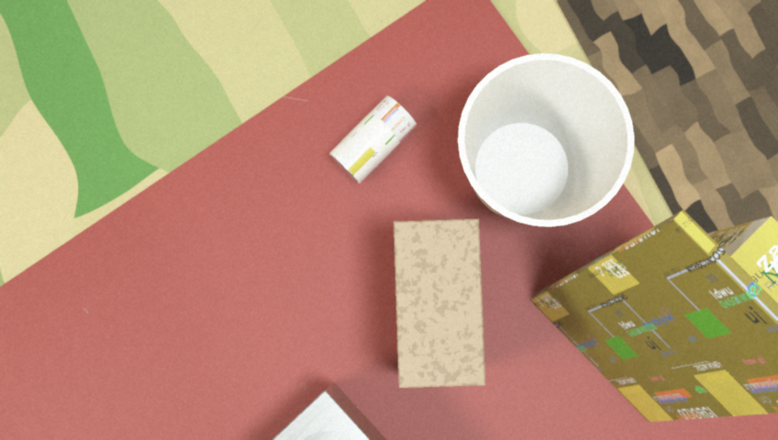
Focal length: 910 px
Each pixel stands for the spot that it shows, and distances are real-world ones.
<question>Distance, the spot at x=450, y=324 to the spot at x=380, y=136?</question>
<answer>14.3 cm</answer>
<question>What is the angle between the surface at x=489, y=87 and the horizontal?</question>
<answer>81 deg</answer>
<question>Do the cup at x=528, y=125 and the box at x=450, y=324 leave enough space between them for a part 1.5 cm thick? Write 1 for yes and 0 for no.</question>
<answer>0</answer>
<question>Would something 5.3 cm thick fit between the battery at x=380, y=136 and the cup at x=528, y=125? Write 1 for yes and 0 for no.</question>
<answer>0</answer>
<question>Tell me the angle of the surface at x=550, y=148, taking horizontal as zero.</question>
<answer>0 deg</answer>
